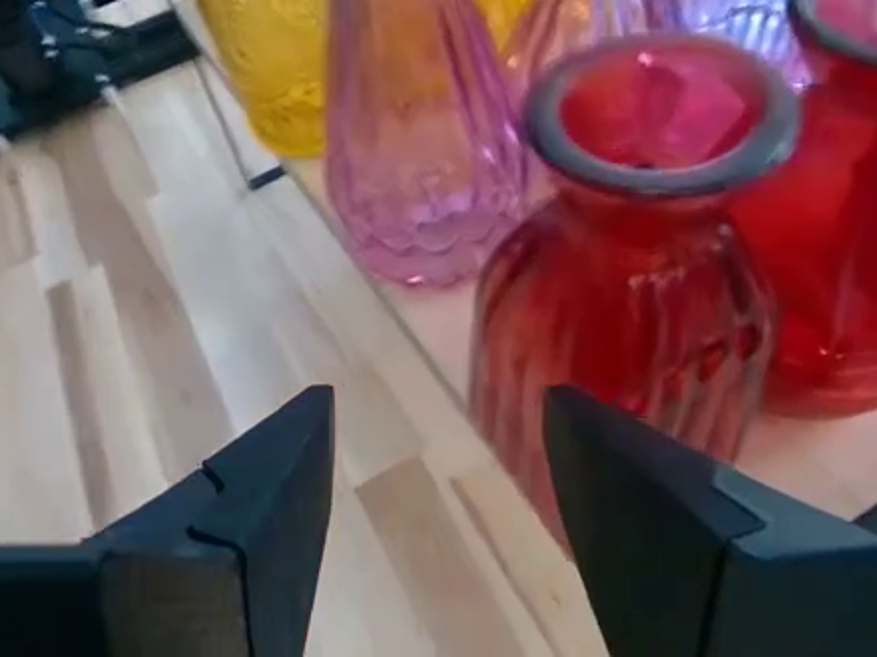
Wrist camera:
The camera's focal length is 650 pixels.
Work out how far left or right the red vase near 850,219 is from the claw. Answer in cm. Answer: I'd say 8.2 centimetres to the right.
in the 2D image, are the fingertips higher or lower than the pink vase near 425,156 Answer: In the 2D image, the fingertips appear lower than the pink vase near 425,156.
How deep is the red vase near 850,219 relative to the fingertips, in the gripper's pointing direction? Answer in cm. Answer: I'd say 3.0 centimetres.
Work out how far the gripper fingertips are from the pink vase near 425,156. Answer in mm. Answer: 98 millimetres, roughly.
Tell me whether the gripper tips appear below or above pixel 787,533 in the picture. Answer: In the picture, the gripper tips are above pixel 787,533.
